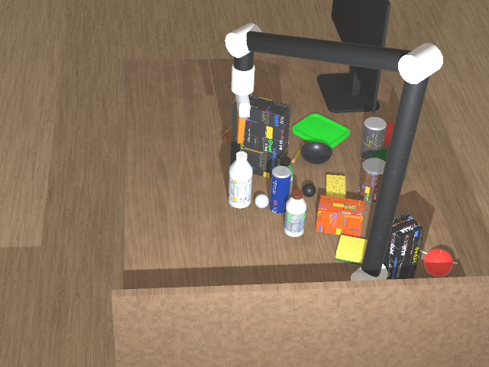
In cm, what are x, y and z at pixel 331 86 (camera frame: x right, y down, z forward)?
(28.5, -31.7, 318.2)

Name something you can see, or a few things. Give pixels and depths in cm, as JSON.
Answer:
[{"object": "box", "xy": [263, 134], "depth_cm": 272.0}, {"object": "bottle", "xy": [295, 214], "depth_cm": 256.0}]

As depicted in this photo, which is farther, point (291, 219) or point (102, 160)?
point (102, 160)

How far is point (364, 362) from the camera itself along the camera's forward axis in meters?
2.216

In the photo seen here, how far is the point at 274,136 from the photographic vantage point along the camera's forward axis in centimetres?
270.8

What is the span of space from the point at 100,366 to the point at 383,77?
133.6 cm

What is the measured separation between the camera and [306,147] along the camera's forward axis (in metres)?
2.894

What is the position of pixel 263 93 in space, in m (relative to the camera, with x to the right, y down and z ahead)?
(0.063, -0.292, 3.153)

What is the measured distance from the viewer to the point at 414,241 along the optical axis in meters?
2.345

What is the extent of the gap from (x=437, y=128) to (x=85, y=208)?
1588 millimetres

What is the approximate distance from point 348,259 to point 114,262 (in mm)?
1236

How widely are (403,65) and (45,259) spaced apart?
1.954m

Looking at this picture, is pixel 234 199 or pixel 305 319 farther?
pixel 234 199

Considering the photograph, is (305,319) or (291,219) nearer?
(305,319)

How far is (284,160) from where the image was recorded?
2.662 m

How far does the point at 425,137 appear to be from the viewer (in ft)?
13.789

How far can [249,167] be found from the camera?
263.5cm

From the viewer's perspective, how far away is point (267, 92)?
3161mm
